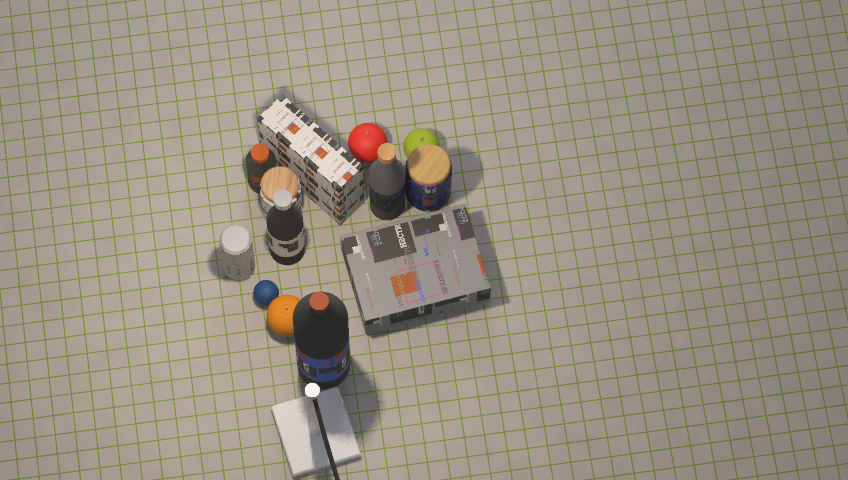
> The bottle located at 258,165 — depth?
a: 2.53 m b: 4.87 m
b: 4.87 m
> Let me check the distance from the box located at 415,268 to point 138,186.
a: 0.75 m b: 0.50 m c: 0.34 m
b: 0.50 m
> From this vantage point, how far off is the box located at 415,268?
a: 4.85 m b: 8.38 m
a: 4.85 m
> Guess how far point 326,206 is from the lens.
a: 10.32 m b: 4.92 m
b: 4.92 m
